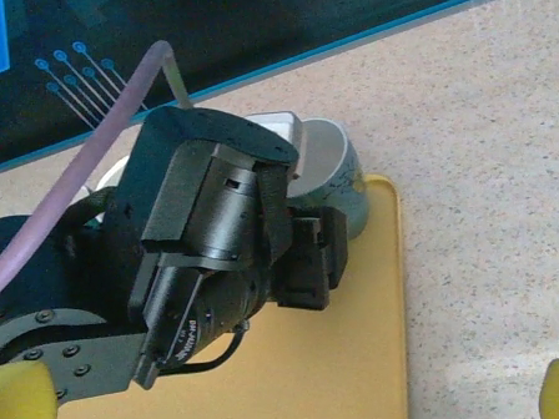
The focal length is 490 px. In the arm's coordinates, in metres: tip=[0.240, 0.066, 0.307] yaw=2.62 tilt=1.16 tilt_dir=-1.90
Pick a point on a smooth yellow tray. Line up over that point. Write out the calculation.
Smooth yellow tray: at (307, 398)
Going straight down, the gripper lands: below the image
Gap right in the image ≈ -0.118 m
Gap up in the image ≈ 0.091 m
Image right, in the arm's axes = (cos(yaw), sin(yaw)) = (cos(2.62), sin(2.62)) = (-0.867, 0.498)
Image up, in the arm's axes = (-sin(yaw), cos(yaw)) = (-0.498, -0.867)
Move = gap right × image right + gap up × image up = -0.118 × (-0.867, 0.498) + 0.091 × (-0.498, -0.867) = (0.057, -0.138) m
Goal = tip + move = (0.240, 0.066) + (0.057, -0.138) = (0.297, -0.072) m
Distance to move = √(0.057² + (-0.138)²) = 0.149 m
Lined up already (within 0.02 m)? 0.149 ≥ 0.02, so no
